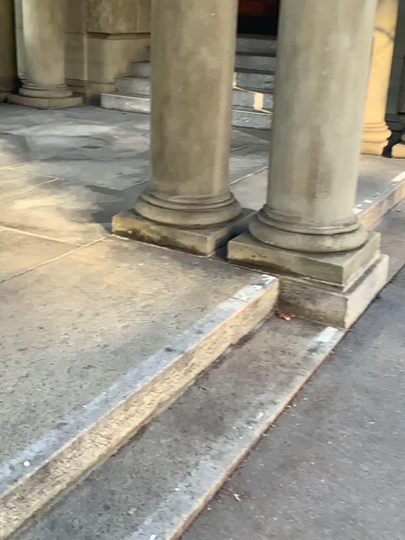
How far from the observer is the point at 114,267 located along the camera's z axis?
322cm

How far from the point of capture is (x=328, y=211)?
10.6 ft

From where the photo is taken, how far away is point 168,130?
345 centimetres

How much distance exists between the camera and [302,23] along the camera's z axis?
9.80 feet

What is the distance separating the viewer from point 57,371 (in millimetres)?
2351

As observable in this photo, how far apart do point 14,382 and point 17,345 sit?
25 centimetres

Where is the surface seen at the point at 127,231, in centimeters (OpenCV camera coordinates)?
(-37, -19, 355)

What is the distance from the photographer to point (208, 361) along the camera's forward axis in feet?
9.04

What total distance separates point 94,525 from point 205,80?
214 cm

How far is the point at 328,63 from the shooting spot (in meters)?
3.00

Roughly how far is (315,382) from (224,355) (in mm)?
366

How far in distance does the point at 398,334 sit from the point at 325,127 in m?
0.97

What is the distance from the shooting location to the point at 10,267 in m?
3.17

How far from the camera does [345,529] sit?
6.69 ft

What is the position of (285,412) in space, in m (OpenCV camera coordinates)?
(0.29, 0.50, 2.54)

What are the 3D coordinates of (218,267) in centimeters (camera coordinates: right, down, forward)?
(7, -1, 332)

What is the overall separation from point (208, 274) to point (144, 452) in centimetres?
114

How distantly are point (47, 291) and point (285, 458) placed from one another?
122 cm
